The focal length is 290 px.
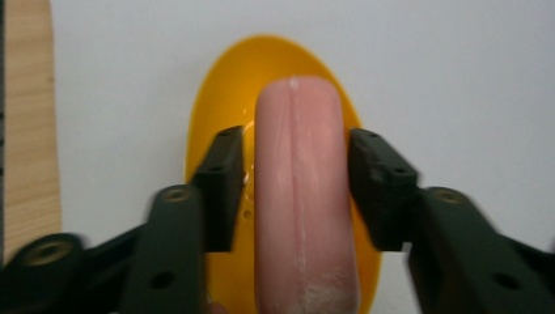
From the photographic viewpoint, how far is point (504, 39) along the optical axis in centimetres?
21.1

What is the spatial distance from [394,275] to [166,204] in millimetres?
132

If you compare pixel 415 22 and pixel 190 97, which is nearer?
pixel 190 97

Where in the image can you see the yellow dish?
(216,98)

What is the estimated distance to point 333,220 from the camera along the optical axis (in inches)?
2.87

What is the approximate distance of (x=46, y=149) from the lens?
17.3 centimetres

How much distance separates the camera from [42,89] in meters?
0.186

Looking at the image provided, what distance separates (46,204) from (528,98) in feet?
1.039

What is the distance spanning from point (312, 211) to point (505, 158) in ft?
0.568

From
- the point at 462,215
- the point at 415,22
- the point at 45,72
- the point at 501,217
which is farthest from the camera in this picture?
the point at 415,22

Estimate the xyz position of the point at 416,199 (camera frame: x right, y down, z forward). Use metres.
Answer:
(0.036, 0.011, 0.073)

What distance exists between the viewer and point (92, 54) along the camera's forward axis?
0.180 meters

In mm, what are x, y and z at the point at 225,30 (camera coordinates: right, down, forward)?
(-36, -87, 194)

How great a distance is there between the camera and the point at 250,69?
0.132 metres

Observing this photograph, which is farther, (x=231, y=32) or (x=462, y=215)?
(x=231, y=32)

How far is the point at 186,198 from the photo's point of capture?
0.238 feet

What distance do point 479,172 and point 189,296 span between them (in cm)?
19.0

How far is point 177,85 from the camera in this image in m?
0.178
